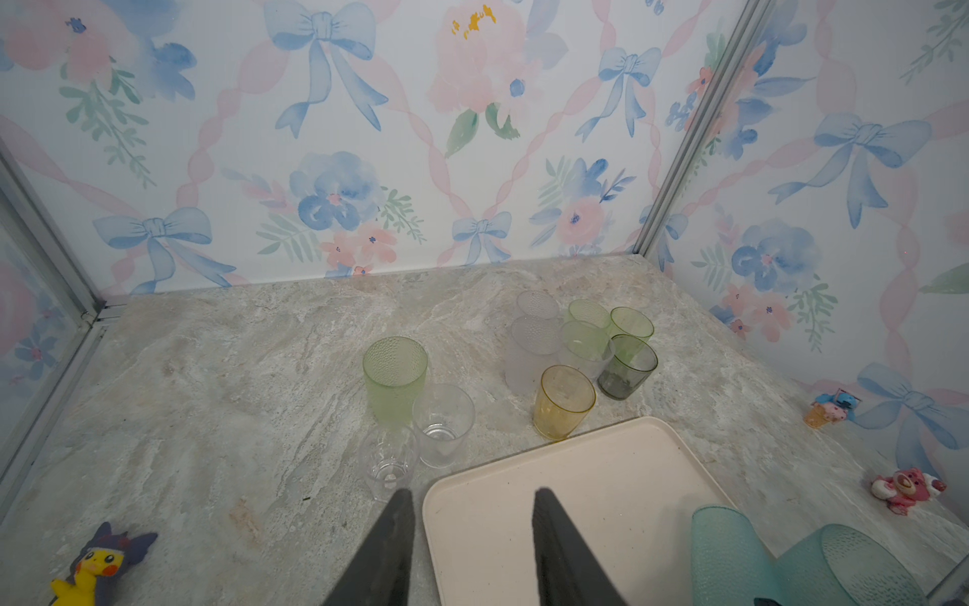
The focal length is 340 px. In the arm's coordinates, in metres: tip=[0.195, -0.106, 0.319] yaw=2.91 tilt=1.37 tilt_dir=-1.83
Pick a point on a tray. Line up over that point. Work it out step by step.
Tray: at (624, 474)
Where the gripper would land: below the picture
Gap right in the picture ~ 0.252 m
Gap up in the picture ~ 0.187 m
Picture right, in the arm's axes = (cos(yaw), sin(yaw)) = (cos(2.91), sin(2.91)) = (-0.973, 0.230)
Picture up, in the arm's axes = (-sin(yaw), cos(yaw)) = (-0.230, -0.973)
Move = gap right * picture right + gap up * picture up = 0.252 * (-0.973, 0.230) + 0.187 * (-0.230, -0.973) = (-0.288, -0.124) m
New position = tip + move = (0.195, -0.106) + (-0.288, -0.124) = (-0.093, -0.230) m
Length of the move = sqrt((-0.288)**2 + (-0.124)**2) = 0.314 m
Already lined up (within 0.02 m)? 0.314 >= 0.02, so no
